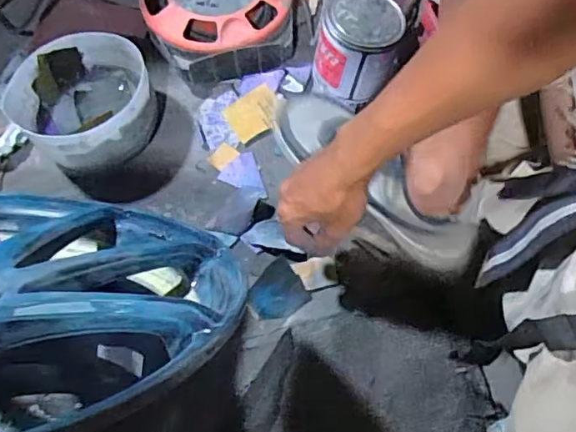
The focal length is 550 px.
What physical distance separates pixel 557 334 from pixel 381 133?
0.602 feet

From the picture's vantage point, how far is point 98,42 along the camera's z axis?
0.687 meters

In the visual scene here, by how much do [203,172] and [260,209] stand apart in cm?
9.1

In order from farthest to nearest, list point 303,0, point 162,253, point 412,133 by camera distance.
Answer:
point 303,0
point 162,253
point 412,133

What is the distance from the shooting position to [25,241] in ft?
1.505

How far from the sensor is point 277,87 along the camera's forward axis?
28.68 inches

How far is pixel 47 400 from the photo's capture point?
1.992 ft

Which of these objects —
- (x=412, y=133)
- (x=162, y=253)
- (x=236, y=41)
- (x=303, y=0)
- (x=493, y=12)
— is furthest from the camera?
(x=303, y=0)

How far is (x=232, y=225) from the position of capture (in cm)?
67.7

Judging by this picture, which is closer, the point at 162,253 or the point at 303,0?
the point at 162,253

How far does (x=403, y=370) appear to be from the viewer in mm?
607

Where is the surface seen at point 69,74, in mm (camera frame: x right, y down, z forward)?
(-282, -185, 729)

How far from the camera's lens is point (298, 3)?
802 mm

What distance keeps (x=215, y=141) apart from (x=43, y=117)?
20.9 centimetres

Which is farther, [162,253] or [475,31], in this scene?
[162,253]

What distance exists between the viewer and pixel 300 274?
2.167 feet

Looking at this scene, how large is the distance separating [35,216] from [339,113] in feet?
1.110

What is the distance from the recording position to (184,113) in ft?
2.454

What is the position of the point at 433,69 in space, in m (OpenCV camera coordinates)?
(0.097, -0.098, 0.353)

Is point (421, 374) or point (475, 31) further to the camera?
point (421, 374)

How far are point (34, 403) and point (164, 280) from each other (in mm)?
228

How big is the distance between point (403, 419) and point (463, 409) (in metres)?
0.066

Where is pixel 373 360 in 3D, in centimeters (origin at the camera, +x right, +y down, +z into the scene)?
(9.6, 15.8, 61.2)
